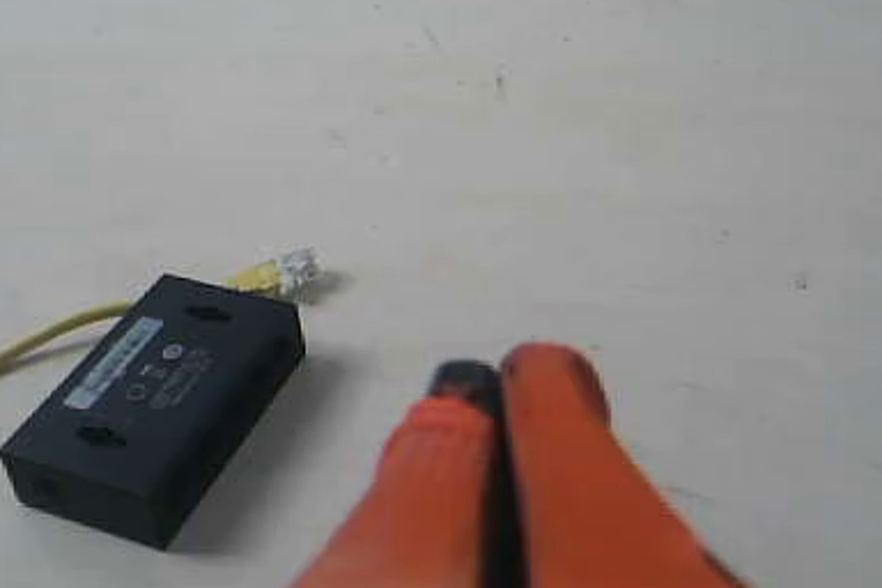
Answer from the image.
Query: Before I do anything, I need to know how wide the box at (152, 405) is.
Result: 2.3 inches
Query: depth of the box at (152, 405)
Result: 13.5 inches
